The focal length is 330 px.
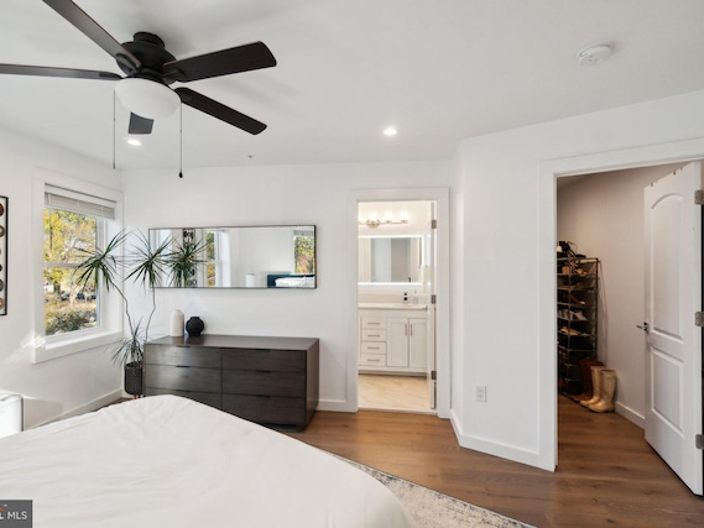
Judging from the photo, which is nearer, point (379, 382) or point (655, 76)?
point (655, 76)

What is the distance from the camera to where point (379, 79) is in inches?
72.5

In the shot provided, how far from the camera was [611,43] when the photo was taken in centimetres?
158

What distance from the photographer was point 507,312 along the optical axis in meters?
2.51

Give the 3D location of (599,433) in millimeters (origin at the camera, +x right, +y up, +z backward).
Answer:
(2077, -1429, -2867)

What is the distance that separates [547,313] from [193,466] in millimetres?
2297

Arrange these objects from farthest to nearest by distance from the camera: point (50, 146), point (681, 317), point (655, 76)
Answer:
point (50, 146), point (681, 317), point (655, 76)

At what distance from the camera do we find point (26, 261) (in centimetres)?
256

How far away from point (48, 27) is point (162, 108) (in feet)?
2.05

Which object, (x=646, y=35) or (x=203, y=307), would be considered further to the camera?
(x=203, y=307)

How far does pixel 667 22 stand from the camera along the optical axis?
145cm

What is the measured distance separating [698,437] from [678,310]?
30.1 inches

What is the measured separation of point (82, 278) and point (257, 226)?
1615 millimetres

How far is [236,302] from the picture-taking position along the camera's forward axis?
3358mm

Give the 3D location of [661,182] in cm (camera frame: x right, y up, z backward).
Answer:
(226, 60, -251)

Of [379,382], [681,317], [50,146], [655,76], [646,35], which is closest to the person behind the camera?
[646,35]

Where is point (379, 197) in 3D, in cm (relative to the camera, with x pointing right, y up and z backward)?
(25, 65, -322)

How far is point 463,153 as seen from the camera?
2.71 metres

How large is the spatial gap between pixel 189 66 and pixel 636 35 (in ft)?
6.34

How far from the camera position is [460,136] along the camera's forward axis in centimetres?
264

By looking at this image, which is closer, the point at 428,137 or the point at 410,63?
the point at 410,63

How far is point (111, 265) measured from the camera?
11.0ft

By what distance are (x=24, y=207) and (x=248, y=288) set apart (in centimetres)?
185
